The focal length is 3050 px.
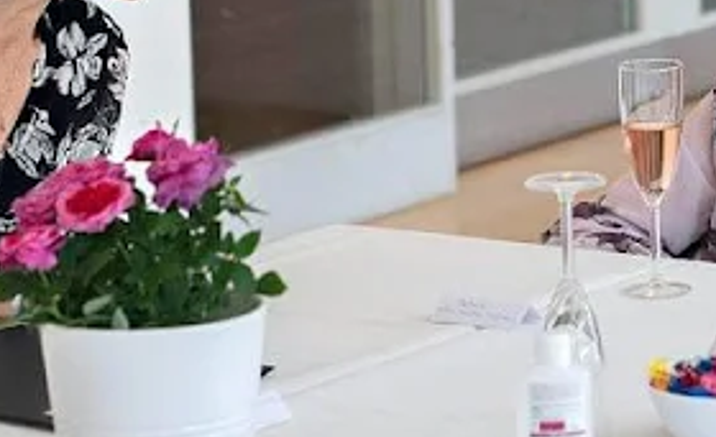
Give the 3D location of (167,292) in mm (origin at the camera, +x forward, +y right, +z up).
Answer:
(2184, -136, -53)

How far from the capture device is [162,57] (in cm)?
592

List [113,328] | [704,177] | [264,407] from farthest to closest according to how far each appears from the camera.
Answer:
[704,177], [264,407], [113,328]

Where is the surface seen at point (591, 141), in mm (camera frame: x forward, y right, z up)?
(7195, 553, 181)

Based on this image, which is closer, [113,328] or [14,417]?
[113,328]

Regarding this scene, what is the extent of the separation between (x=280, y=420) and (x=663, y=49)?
513 cm

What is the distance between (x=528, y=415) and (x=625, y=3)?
209 inches

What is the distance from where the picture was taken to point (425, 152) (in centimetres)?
670

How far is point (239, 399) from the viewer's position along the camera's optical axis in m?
2.23

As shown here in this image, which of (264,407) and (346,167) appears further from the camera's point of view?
(346,167)

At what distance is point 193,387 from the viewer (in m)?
2.19

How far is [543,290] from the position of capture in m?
3.00

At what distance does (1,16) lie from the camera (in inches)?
128

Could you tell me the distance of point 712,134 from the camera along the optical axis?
3471mm

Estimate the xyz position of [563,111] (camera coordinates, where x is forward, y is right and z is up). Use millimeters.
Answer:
(7277, 492, 257)

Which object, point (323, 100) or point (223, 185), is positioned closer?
point (223, 185)

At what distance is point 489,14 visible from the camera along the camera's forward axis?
7167mm

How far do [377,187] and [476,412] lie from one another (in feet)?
13.3

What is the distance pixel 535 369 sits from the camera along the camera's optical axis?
2.30m

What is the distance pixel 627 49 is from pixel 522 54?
1.17 feet

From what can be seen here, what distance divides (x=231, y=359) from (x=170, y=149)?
16 cm

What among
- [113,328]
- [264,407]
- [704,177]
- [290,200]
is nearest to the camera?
[113,328]

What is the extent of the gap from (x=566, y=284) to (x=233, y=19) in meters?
3.86
